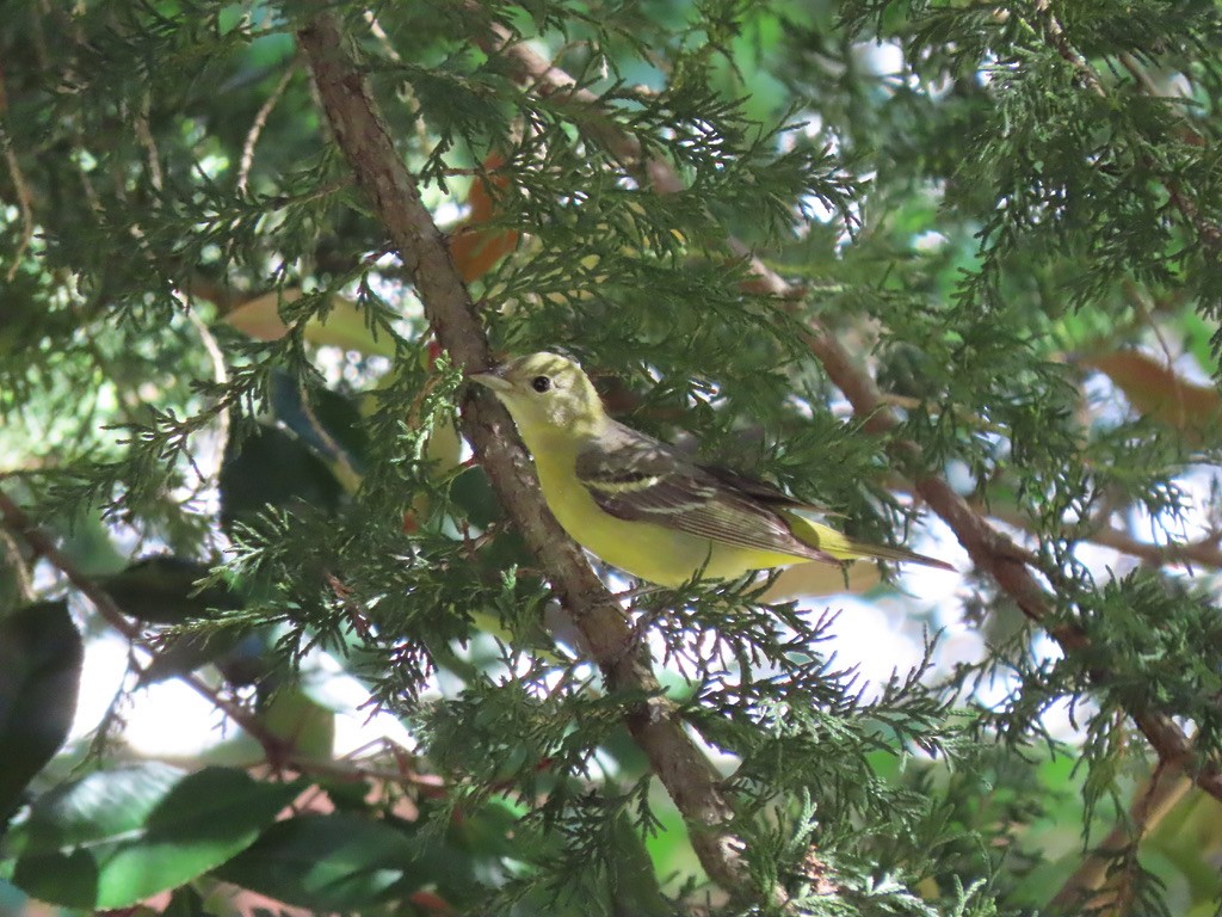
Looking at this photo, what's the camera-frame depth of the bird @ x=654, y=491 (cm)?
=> 60.0cm
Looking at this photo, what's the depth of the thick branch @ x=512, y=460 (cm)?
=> 53.0cm
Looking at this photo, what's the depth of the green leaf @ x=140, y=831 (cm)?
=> 56.3cm
